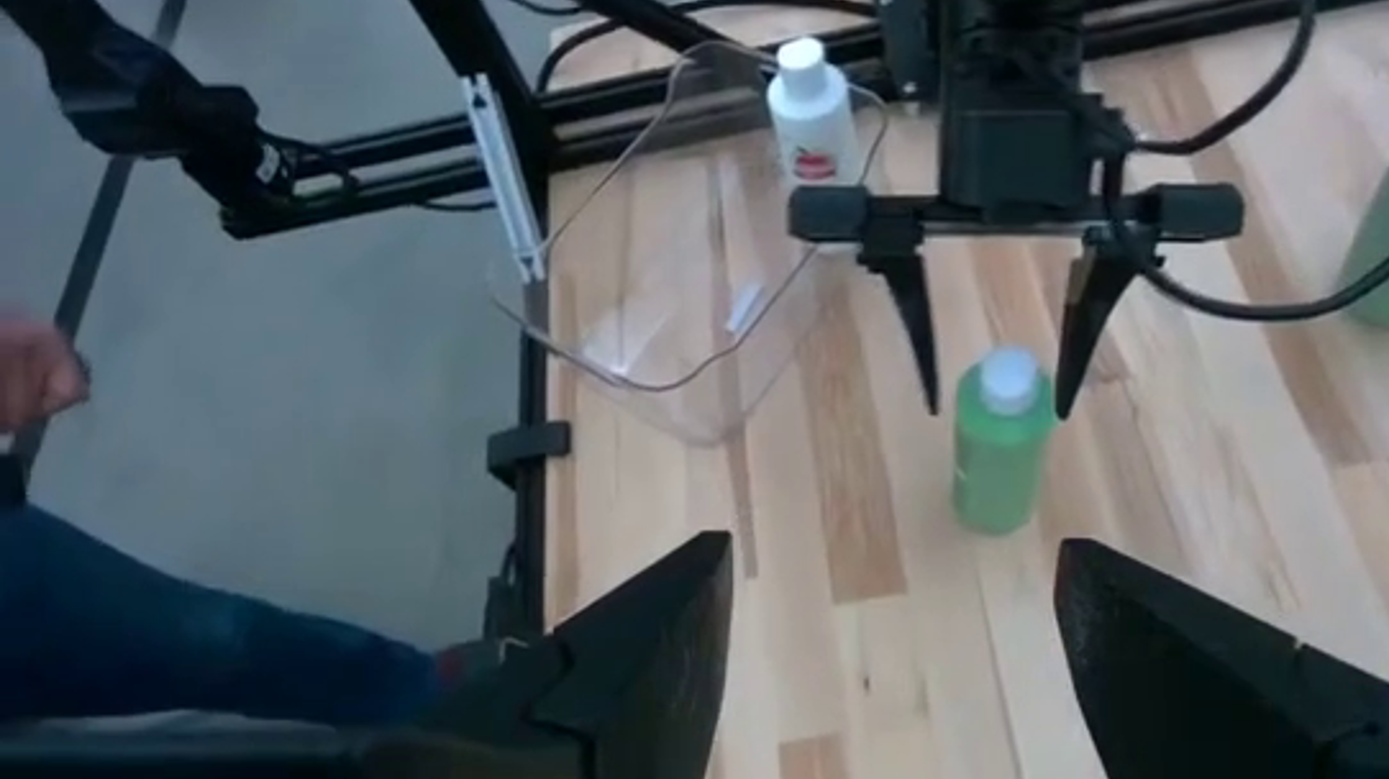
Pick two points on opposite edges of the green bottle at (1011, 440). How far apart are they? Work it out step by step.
Actual size ≈ 4.5 cm
Opposite edges: (954, 440), (1046, 440)
Size in the image = 1046 - 954 = 92 px
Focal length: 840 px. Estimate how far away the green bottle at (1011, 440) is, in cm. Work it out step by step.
Depth = focal length · actual size / size in the image = 840 · 4.5 / 92 = 41.1 cm
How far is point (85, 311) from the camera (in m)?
1.962
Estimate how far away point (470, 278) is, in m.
1.827
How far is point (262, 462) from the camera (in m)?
1.697
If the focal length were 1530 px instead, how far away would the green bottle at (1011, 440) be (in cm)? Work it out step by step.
Depth = focal length · actual size / size in the image = 1530 · 4.5 / 92 = 74.8 cm
